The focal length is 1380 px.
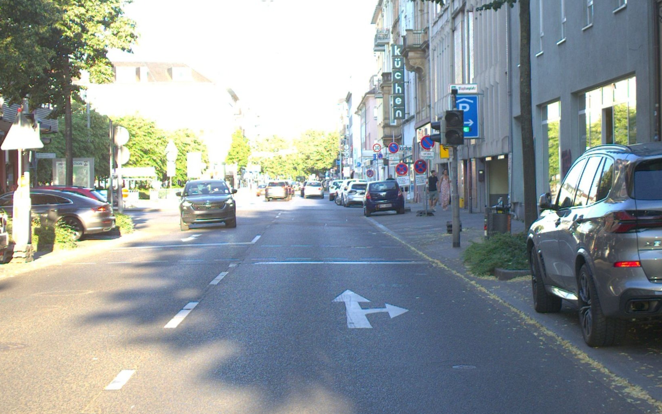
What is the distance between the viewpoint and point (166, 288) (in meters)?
19.4

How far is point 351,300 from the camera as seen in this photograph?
672 inches

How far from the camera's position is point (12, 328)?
47.8 feet

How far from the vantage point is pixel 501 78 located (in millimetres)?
49122

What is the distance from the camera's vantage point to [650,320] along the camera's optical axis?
11.7 metres

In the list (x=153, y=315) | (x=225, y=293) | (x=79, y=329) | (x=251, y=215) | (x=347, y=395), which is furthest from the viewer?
(x=251, y=215)

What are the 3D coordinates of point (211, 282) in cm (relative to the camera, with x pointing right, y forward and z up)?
(-172, 1999, -109)

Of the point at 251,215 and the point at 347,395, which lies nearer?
the point at 347,395

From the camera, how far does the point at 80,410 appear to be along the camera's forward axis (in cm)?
905

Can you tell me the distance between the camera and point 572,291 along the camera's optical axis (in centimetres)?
1395

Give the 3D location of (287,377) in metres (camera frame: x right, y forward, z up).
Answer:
(-0.33, 10.58, -1.29)

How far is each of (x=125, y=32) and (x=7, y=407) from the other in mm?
35663

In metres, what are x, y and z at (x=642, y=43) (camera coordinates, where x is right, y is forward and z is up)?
(6.20, 27.45, 3.22)

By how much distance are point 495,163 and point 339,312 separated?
39.4 metres

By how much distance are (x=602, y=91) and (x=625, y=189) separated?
2103 cm

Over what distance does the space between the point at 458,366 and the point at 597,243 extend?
5.43 ft

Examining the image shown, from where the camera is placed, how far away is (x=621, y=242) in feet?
37.8

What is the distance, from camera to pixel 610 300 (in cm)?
1180

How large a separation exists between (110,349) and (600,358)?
4.27 meters

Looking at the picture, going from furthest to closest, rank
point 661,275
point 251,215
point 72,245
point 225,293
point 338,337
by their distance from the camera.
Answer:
point 251,215
point 72,245
point 225,293
point 338,337
point 661,275

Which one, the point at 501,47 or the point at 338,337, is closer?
the point at 338,337

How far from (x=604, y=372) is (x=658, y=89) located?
52.7 feet
